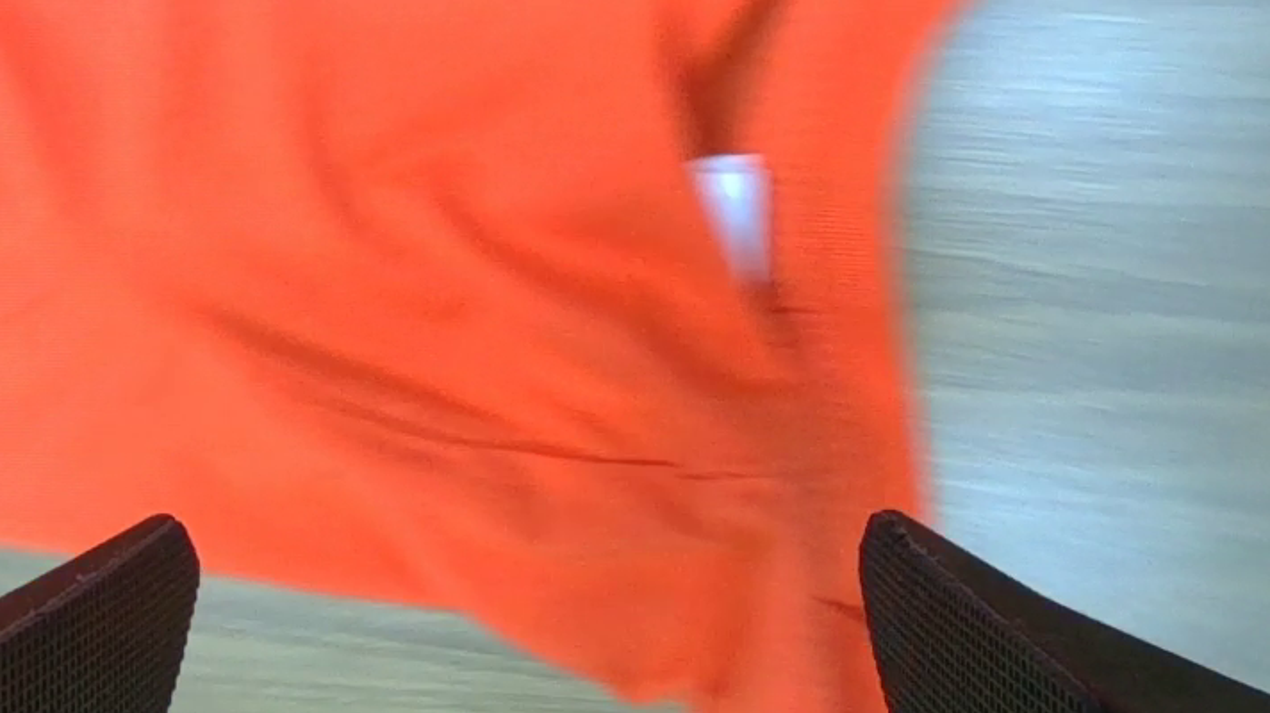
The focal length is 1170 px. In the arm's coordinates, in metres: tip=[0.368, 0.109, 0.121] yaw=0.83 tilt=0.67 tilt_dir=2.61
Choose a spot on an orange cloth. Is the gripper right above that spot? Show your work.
Orange cloth: at (56, 152)
Going straight down, the gripper lands at: (625, 379)
Error right in the picture ≈ -0.131 m
Error up in the picture ≈ 0.050 m
Picture right, in the arm's axes = (cos(yaw), sin(yaw)) = (cos(0.83), sin(0.83)) = (0.675, 0.738)
Picture up, in the arm's axes = (-sin(yaw), cos(yaw)) = (-0.738, 0.675)
Move = error right × picture right + error up × picture up = -0.131 × (0.675, 0.738) + 0.050 × (-0.738, 0.675) = (-0.125, -0.063) m
New position = tip + move = (0.368, 0.109) + (-0.125, -0.063) = (0.243, 0.046) m
Length of the move = √((-0.125)² + (-0.063)²) = 0.140 m
Lined up (within 0.02 m)? 0.140 ≥ 0.02, so no
